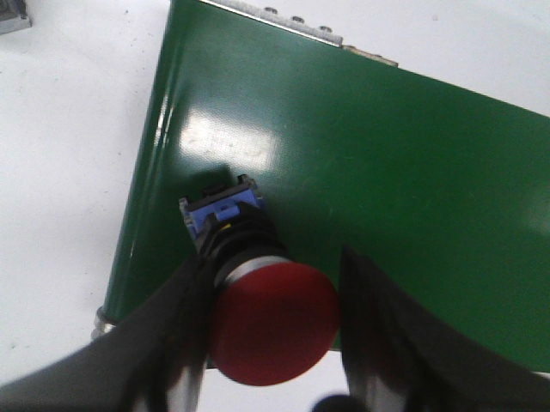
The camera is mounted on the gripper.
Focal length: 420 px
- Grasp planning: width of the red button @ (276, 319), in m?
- approx. 0.036 m
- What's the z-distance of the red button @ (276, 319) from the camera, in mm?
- approx. 115 mm
